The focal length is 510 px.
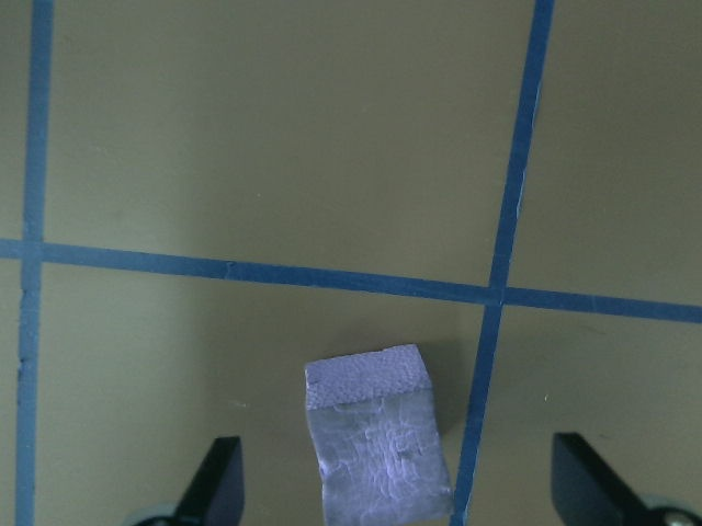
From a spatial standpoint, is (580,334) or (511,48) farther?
(580,334)

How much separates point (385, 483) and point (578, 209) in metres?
0.167

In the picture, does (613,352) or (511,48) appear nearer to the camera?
(511,48)

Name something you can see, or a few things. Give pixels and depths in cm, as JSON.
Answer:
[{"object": "purple block", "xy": [378, 445], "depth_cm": 21.1}]

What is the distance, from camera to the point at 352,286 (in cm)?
26.5

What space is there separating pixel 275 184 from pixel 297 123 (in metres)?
0.032

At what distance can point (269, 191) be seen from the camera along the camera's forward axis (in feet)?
0.839

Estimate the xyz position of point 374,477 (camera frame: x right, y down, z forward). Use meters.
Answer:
(0.007, 0.091, 0.211)

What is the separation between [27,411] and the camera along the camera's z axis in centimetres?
26.6

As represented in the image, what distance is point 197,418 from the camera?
27.2 centimetres

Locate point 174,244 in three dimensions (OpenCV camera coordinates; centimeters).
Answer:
(-9.2, -0.8, 25.7)

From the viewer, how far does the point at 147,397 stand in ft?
0.881

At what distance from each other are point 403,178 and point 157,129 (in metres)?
0.124

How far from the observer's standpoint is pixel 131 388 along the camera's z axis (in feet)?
0.877

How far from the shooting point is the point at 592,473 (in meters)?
0.121

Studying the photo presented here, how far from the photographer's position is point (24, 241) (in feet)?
0.830

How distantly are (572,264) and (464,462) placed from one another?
4.90 inches
